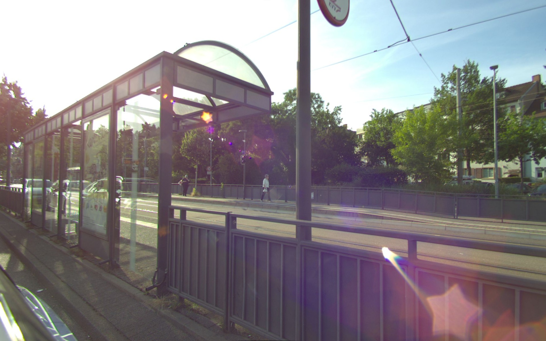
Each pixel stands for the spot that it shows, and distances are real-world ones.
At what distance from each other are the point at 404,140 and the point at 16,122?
87.7 ft

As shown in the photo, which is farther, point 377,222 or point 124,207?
point 124,207

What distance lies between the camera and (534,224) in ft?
31.8

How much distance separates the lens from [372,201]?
13422 mm

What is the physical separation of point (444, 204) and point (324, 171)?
19469mm

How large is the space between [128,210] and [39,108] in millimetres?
6716

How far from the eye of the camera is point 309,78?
6.42 ft

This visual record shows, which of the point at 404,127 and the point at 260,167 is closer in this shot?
the point at 404,127

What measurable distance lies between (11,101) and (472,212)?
19.2m

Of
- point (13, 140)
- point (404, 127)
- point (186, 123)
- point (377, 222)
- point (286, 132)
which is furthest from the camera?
point (286, 132)

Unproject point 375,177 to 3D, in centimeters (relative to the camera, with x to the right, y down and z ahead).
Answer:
(883, 66, 2356)

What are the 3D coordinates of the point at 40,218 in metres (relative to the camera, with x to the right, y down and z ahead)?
(-5.33, 1.11, 6.64)

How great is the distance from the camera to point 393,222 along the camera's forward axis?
10024 mm

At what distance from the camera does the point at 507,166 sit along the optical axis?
40630 millimetres

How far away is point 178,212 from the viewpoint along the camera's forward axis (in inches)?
549

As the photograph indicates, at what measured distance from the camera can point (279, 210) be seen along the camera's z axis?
13552 millimetres

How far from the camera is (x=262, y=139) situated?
29.3m

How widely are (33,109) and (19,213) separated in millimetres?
8449

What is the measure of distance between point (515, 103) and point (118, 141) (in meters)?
52.4

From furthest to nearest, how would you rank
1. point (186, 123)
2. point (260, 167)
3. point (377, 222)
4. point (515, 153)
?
point (260, 167), point (515, 153), point (377, 222), point (186, 123)

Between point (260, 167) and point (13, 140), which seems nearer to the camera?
point (13, 140)

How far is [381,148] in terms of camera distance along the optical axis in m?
30.6

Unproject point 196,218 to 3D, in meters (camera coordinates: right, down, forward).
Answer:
(-2.97, 1.96, 11.61)
